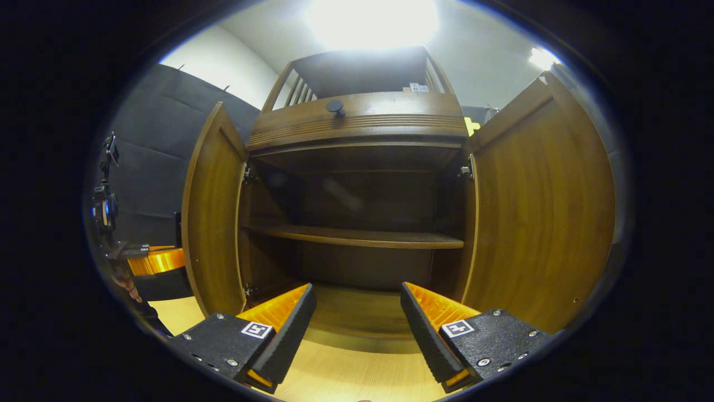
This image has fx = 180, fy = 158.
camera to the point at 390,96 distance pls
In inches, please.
About 11.6 inches from the camera.
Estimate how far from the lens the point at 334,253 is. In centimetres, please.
Its depth is about 64.4 centimetres.
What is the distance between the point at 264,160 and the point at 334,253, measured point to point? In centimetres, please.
About 44.2 centimetres.
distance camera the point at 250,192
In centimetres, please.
Depth: 38.1 centimetres.
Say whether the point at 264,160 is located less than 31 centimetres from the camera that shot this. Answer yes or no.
No
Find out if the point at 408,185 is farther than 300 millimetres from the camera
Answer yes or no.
Yes
